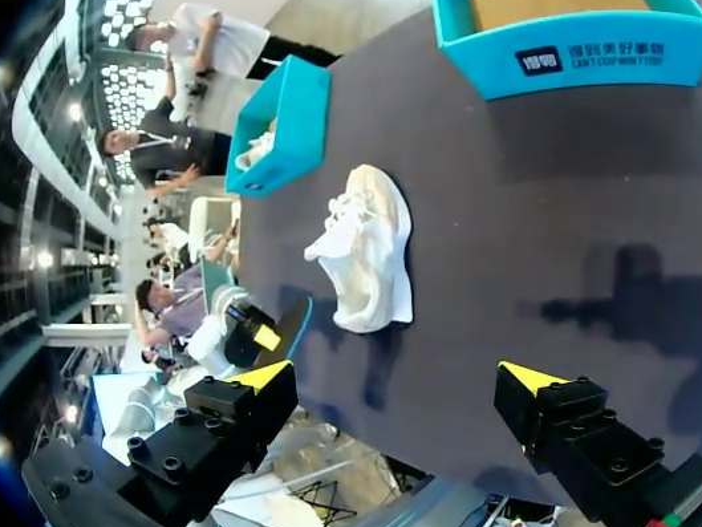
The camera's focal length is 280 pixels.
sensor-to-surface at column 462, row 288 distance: 38.0 cm
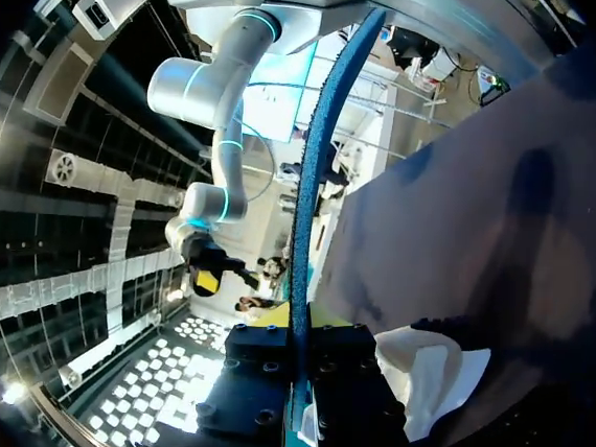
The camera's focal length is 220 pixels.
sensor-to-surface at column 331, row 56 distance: 235.0 cm
